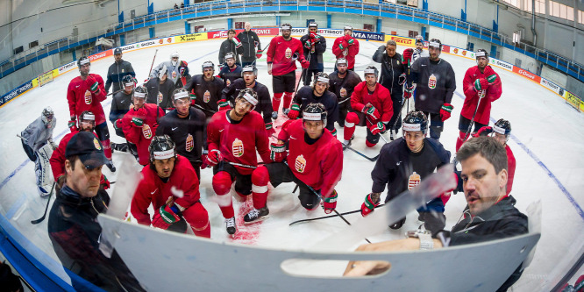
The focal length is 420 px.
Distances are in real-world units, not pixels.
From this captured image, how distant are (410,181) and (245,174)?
6.09ft

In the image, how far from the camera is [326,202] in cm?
324

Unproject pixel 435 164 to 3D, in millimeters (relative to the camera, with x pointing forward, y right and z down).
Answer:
(2012, 685, 88)

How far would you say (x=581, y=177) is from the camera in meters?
1.49

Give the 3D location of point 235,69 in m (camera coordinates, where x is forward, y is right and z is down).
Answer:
(6.21, -0.83, -1.12)

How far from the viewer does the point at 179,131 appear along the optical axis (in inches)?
153

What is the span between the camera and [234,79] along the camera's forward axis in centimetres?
597

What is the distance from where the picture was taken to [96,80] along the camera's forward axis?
3.86 metres

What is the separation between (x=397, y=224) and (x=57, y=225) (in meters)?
0.99

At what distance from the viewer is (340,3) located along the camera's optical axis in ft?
46.6

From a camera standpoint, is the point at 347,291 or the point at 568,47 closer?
the point at 347,291

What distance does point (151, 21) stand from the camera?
8.73 metres

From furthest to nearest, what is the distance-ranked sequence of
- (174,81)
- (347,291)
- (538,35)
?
1. (174,81)
2. (538,35)
3. (347,291)

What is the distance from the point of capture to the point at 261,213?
11.8 feet

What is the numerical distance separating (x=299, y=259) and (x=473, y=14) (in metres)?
2.29

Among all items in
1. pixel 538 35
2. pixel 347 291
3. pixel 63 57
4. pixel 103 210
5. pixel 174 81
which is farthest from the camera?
pixel 174 81

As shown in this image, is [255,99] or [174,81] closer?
[255,99]

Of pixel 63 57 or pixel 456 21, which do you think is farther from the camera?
pixel 456 21

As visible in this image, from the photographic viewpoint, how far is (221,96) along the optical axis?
563 centimetres

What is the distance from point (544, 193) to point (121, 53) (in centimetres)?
435

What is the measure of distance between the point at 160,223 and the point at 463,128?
3.35m

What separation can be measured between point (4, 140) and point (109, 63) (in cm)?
235

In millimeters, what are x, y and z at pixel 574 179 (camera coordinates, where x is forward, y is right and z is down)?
(1504, 1010, 119)
